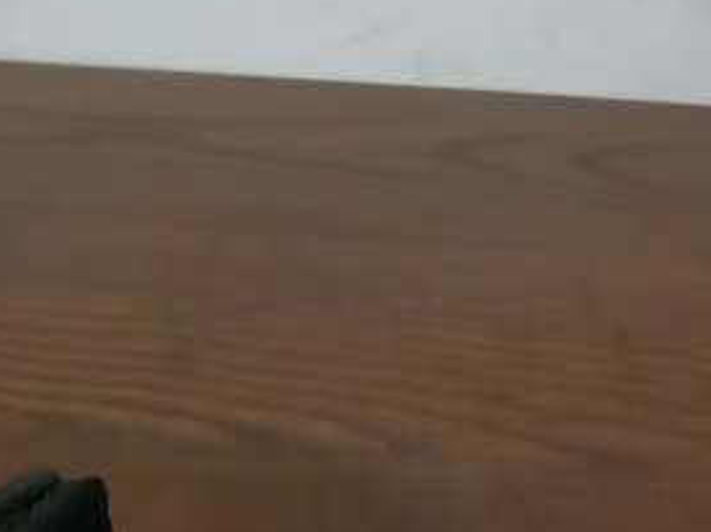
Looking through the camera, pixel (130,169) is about 51 cm away.
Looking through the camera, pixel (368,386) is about 35 cm away.
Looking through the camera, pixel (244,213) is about 47 cm away.
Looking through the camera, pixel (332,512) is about 30 cm away.
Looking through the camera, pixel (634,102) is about 59 cm away.
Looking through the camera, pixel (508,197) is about 48 cm away.
